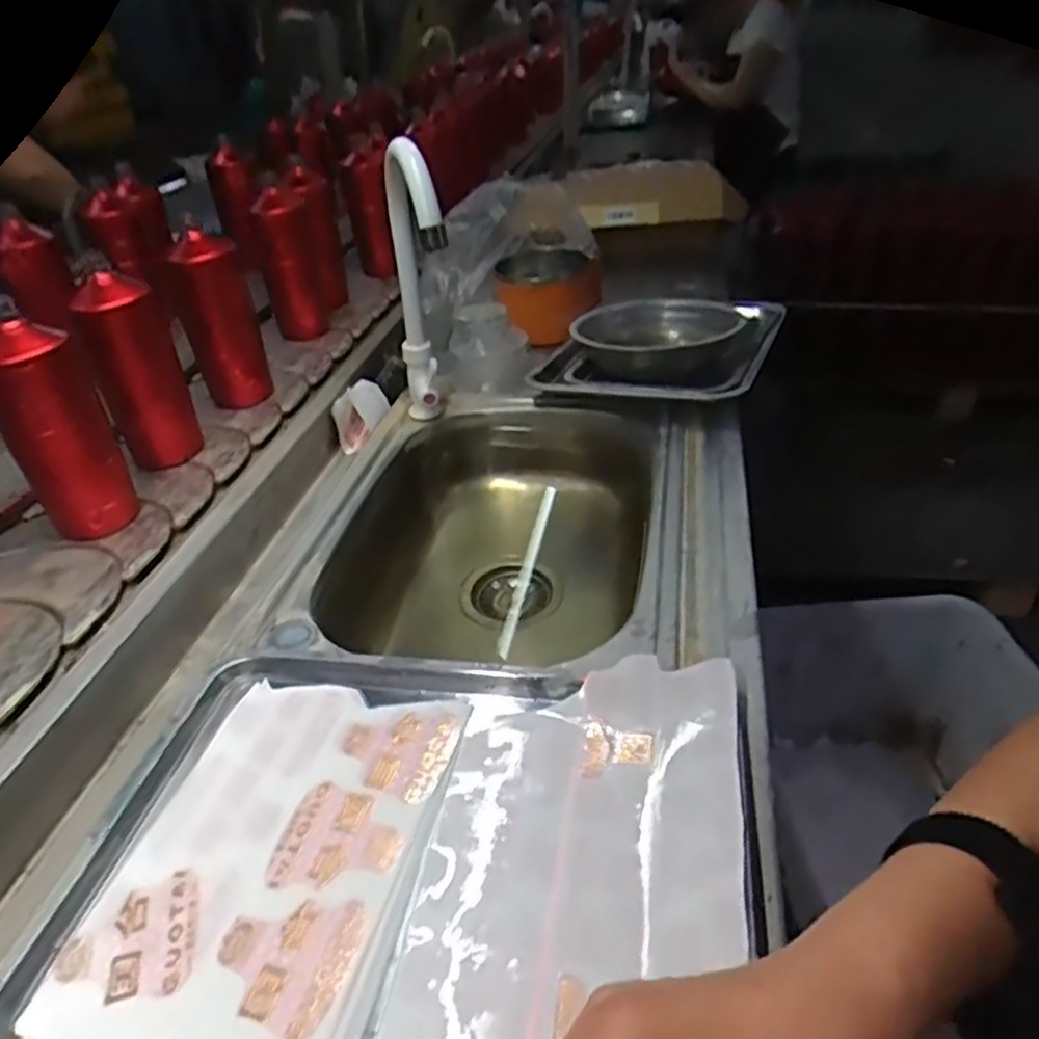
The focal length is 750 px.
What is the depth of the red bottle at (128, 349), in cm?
77.3
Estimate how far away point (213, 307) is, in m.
0.85
